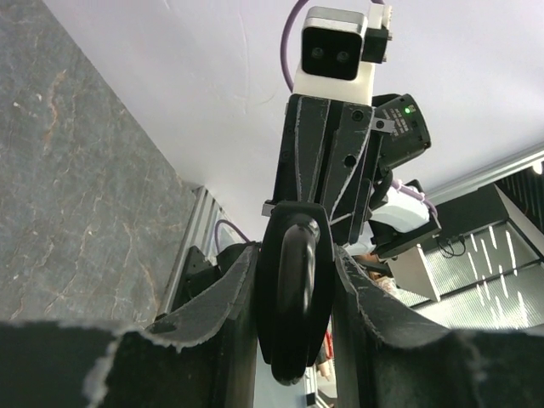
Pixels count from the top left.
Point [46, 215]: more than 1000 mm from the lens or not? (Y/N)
N.
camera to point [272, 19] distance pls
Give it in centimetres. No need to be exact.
69 cm.
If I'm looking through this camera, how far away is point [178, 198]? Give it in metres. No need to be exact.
0.76 m.
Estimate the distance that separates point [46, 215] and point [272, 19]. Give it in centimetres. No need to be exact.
50 cm.
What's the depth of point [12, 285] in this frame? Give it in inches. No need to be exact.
15 in.
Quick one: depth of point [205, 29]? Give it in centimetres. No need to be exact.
70 cm.
